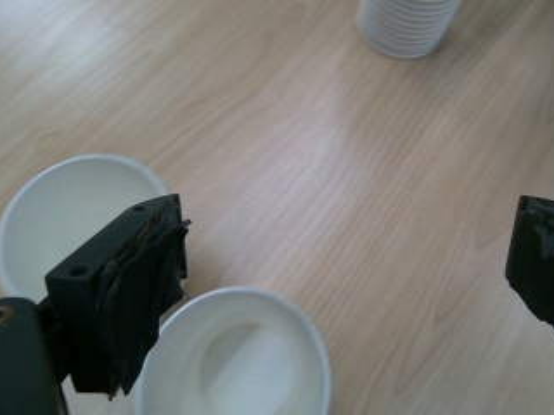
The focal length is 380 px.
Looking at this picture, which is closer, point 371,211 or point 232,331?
point 232,331

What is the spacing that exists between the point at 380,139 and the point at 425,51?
90 millimetres

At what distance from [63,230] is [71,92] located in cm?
14.4

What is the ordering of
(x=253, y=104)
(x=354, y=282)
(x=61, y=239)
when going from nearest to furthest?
(x=61, y=239)
(x=354, y=282)
(x=253, y=104)

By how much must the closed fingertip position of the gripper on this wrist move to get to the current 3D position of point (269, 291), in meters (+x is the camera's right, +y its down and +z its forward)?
(-0.023, 0.044, 0.121)

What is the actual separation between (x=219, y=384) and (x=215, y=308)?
0.154 ft

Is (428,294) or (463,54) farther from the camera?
(463,54)

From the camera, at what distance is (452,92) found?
286 mm

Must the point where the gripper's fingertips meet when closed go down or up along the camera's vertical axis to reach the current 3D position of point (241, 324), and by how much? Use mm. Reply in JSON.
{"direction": "down", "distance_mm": 62}

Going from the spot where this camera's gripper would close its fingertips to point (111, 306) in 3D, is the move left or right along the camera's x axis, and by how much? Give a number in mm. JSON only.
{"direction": "left", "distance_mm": 48}

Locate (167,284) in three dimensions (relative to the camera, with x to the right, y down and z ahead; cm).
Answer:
(-2.5, 1.7, 8.7)

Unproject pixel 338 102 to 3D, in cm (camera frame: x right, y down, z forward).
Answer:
(4.7, -8.0, 28.3)

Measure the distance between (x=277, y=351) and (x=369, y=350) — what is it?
0.055 m

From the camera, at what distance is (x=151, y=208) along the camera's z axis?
8.9 centimetres

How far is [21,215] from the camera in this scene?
17.4 centimetres

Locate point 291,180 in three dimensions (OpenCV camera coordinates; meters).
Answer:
(0.011, -0.019, 0.260)

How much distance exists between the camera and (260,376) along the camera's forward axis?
0.711 ft

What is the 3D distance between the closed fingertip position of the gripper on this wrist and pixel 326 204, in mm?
143

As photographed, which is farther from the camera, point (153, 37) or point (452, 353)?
point (153, 37)

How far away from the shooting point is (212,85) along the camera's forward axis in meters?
0.289

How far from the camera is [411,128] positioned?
0.275 m

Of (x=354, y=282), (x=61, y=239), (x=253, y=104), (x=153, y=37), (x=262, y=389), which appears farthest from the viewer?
(x=153, y=37)

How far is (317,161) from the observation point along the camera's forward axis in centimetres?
26.5

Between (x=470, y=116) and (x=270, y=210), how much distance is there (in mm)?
171

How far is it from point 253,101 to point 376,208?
0.397 ft

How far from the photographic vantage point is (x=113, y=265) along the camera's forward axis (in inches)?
2.72

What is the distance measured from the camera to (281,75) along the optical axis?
29.2cm
